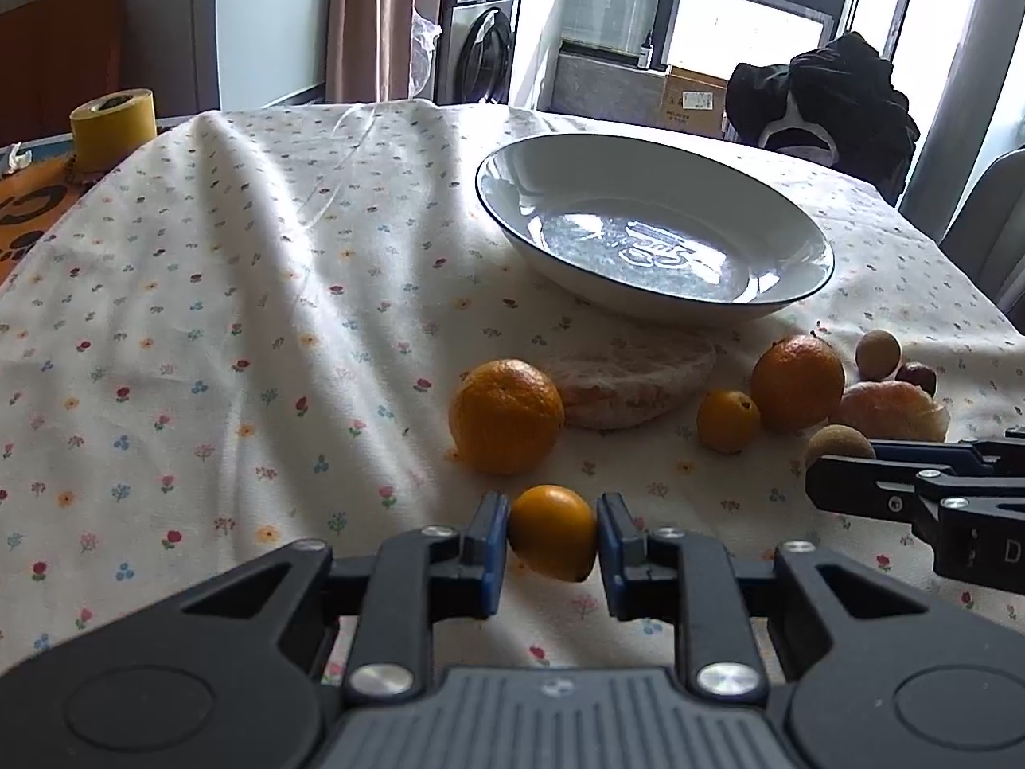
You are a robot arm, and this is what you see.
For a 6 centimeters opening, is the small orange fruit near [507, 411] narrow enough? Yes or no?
yes
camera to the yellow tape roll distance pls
34.5 centimeters
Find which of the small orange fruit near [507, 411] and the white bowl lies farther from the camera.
the white bowl
